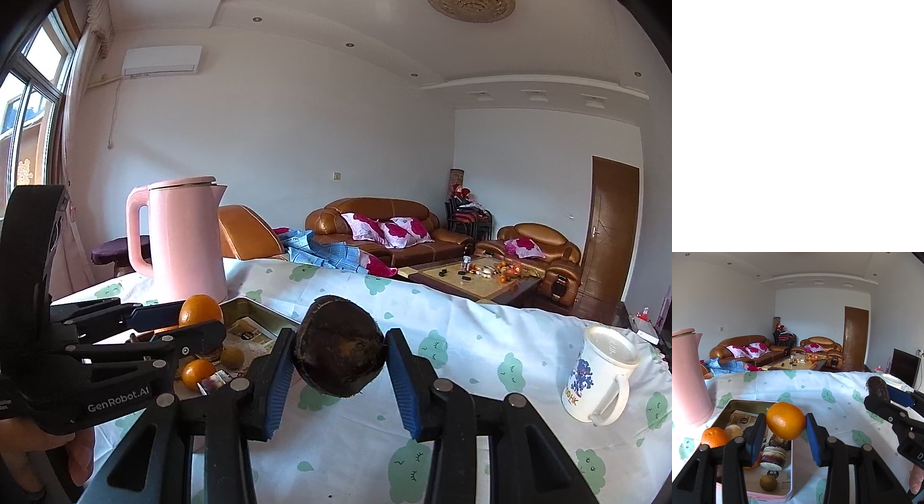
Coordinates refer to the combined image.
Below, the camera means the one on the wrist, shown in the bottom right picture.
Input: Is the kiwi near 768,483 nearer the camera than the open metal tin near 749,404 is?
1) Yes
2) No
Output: 1
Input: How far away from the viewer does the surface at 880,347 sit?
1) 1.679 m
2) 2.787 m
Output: 2
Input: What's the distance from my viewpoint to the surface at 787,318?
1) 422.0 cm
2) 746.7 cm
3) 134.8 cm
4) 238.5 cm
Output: 1
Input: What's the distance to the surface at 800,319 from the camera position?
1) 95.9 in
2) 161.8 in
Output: 2
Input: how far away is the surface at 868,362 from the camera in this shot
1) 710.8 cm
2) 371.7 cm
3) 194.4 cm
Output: 2
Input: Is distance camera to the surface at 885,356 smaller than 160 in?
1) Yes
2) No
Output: 1
